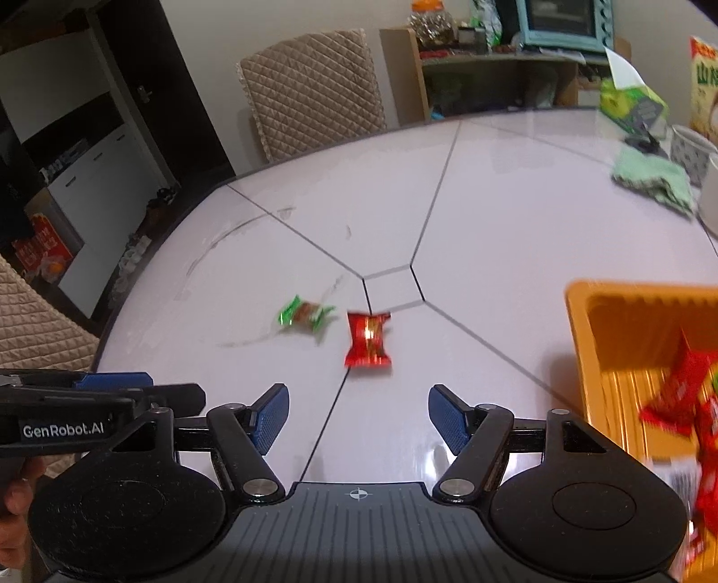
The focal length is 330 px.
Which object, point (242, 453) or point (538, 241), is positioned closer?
point (242, 453)

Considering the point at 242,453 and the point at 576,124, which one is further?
the point at 576,124

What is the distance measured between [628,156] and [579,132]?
0.133 metres

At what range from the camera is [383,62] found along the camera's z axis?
1043 mm

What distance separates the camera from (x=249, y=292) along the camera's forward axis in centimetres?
33.1

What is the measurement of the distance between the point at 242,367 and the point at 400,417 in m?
0.140

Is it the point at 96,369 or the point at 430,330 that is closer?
the point at 430,330

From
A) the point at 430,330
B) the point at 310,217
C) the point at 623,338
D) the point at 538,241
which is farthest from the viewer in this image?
the point at 310,217

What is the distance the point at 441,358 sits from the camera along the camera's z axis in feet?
0.770

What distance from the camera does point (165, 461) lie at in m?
0.058

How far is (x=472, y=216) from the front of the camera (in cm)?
32.6

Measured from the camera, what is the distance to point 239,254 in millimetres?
378

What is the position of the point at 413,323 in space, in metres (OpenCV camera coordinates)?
(0.042, 0.010, 0.260)

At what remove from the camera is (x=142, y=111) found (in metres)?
2.087

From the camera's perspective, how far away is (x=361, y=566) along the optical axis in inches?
1.52

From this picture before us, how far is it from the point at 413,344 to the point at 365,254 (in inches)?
4.53

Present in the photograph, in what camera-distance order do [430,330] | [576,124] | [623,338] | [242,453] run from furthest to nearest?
[576,124] → [430,330] → [623,338] → [242,453]

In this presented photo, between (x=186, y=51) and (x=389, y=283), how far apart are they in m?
1.316

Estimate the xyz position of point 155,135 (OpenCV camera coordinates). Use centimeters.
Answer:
(-180.5, -155.1, 227.6)

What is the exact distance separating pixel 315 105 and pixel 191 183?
85.61 inches

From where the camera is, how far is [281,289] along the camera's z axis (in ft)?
1.051

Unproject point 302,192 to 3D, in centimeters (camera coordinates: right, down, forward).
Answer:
(-7.9, -16.4, 44.2)

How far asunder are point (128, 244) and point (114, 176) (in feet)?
1.843
